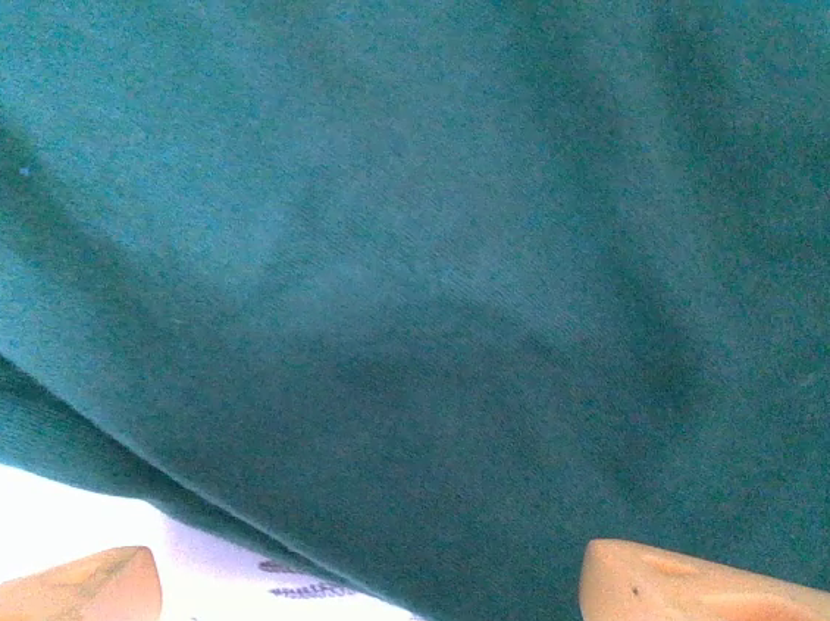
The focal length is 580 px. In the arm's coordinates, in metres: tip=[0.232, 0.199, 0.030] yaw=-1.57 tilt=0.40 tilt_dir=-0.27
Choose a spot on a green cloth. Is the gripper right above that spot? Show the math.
Green cloth: pixel (426, 297)
Where the gripper would land: (362, 539)
Gap right in the image: about 0.012 m
Gap up in the image: about 0.044 m
Image right, in the arm's axes = (cos(yaw), sin(yaw)) = (cos(-1.57), sin(-1.57)) = (0.001, -1.000)
Image up, in the arm's axes = (-sin(yaw), cos(yaw)) = (1.000, 0.001)
Move = gap right * image right + gap up * image up = 0.012 * (0.001, -1.000) + 0.044 * (1.000, 0.001) = (0.044, -0.012) m
Goal = tip + move = (0.232, 0.199) + (0.044, -0.012) = (0.276, 0.187) m
Length of the move = sqrt(0.044^2 + (-0.012)^2) = 0.046 m
Lined up (within 0.02 m)? 0.046 >= 0.02, so no
